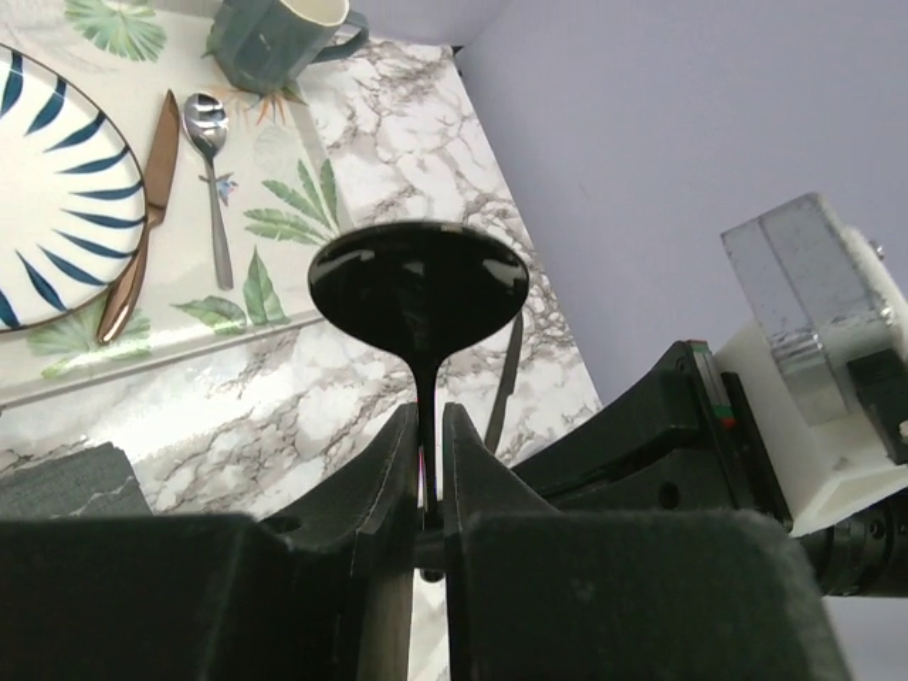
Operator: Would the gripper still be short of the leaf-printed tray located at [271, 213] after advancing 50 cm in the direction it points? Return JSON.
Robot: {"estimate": false}
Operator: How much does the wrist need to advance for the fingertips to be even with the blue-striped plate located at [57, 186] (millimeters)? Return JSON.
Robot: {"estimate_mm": 239}
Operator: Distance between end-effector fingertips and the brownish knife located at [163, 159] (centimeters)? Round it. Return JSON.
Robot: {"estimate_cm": 39}
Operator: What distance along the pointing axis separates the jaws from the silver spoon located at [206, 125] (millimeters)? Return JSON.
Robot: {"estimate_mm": 345}
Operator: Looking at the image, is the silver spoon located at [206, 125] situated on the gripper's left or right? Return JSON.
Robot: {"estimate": "left"}
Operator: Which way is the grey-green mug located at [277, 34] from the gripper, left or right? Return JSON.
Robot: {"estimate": "left"}
